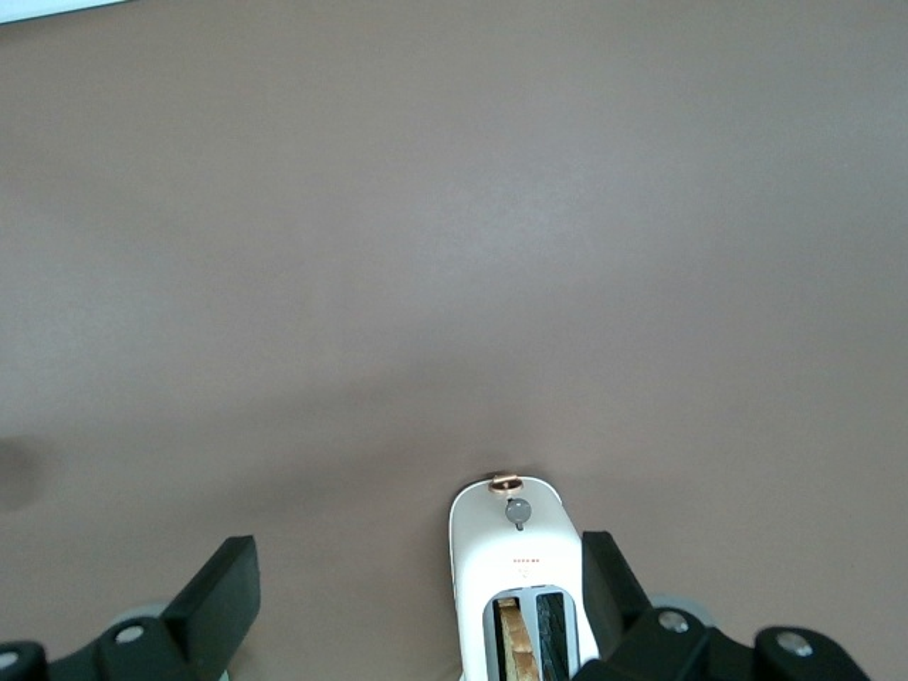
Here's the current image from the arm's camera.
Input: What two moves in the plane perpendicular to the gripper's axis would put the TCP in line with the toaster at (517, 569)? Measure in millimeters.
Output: Move 70 millimeters to the right and 193 millimeters down.
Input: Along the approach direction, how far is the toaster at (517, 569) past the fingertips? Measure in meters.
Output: 0.329 meters.
